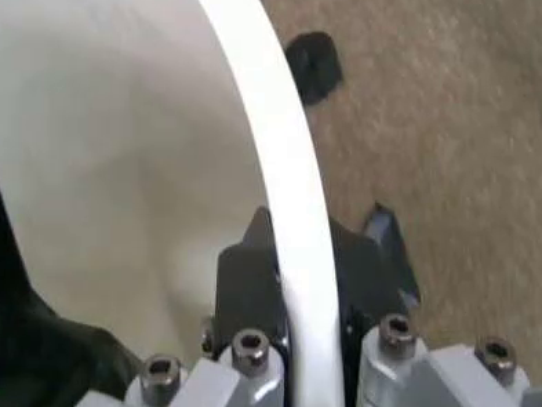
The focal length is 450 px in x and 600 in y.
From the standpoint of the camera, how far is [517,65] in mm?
387

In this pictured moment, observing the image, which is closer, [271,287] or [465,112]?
[271,287]

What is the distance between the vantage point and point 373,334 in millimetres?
94

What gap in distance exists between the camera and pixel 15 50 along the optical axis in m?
0.19

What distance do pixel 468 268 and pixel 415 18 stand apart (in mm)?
179

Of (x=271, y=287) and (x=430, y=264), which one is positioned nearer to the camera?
(x=271, y=287)

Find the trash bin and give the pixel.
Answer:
[77, 169]

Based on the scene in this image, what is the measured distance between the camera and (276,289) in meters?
0.10

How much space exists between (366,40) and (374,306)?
0.36 metres

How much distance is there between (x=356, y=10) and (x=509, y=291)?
23.4 centimetres

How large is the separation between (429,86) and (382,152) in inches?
2.35

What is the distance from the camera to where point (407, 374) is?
88mm

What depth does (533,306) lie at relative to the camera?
335 millimetres

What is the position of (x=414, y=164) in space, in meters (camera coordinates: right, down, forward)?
(0.120, -0.024, 0.389)

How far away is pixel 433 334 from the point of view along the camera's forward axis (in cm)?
34.8

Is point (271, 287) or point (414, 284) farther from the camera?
point (414, 284)

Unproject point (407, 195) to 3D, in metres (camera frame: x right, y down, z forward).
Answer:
(0.113, -0.005, 0.383)

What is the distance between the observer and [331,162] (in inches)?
16.18
